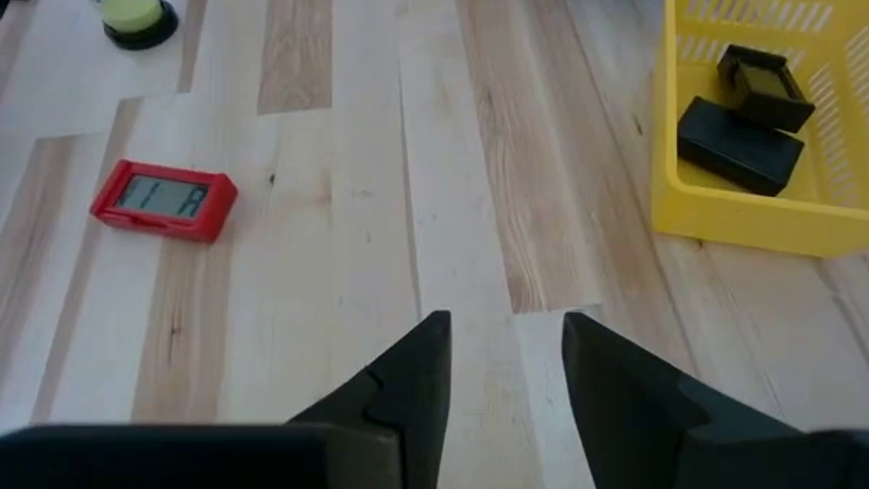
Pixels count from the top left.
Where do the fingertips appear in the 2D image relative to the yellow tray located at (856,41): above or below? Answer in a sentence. In the 2D image, the fingertips are below the yellow tray located at (856,41).
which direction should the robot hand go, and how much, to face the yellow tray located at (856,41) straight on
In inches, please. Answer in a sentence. Centering the claw on the yellow tray means moving it 7.7 inches right and 2.9 inches up.
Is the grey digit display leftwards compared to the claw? yes
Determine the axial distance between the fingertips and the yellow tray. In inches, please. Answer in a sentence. To be level with the yellow tray, the gripper must still advance 6.9 inches.
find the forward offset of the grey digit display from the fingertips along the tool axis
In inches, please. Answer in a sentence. Measured along the approach axis, the fingertips are short of the grey digit display by 5.8 inches.
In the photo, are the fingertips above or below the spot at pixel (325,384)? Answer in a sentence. The fingertips appear above the spot at pixel (325,384) in the photo.
